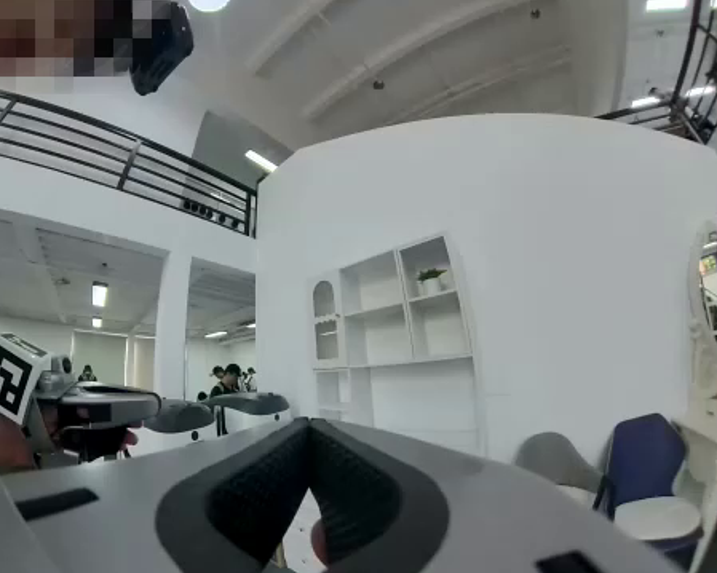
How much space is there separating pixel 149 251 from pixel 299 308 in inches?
62.91

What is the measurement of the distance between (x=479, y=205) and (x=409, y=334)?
91.8 cm

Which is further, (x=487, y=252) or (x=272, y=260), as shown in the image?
(x=272, y=260)

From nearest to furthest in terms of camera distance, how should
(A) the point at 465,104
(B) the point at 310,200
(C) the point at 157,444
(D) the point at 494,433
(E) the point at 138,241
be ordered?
(C) the point at 157,444
(D) the point at 494,433
(E) the point at 138,241
(B) the point at 310,200
(A) the point at 465,104

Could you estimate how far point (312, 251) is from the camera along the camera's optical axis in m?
2.176

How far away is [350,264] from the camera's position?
1604 millimetres

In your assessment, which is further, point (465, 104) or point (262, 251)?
point (465, 104)

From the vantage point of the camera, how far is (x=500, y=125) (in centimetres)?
146.6

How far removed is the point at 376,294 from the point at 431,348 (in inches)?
21.27

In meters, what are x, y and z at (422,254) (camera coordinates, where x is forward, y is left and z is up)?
(1.445, -0.380, 0.190)

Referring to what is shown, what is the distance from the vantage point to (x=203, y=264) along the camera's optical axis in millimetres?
2241

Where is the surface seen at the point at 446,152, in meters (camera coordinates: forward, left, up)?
(1.653, -0.659, 0.967)

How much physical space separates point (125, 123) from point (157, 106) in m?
0.693

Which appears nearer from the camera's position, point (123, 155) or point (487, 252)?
point (487, 252)

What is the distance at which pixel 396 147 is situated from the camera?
1.902m

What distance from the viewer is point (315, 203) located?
230.5 cm

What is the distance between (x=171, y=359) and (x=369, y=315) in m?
1.750

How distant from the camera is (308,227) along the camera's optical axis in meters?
2.284

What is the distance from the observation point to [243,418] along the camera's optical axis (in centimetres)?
139.2

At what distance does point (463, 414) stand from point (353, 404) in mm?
648

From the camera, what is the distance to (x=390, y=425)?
57.38 inches

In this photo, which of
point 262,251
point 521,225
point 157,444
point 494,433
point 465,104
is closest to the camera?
point 157,444

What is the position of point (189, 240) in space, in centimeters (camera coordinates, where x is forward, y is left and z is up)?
(204.5, 168.1, 50.3)
